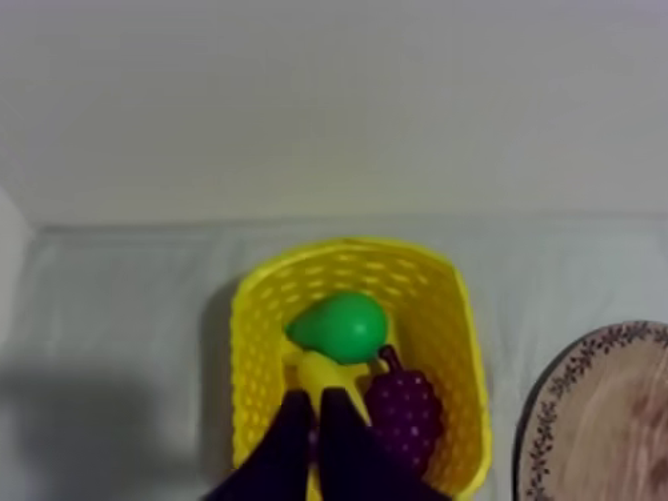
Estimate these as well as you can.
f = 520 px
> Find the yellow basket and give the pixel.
(x=255, y=349)
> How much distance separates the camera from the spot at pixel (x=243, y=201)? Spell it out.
Fifty-one centimetres
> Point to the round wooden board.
(x=642, y=417)
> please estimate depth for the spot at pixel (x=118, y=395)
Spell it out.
Forty-five centimetres
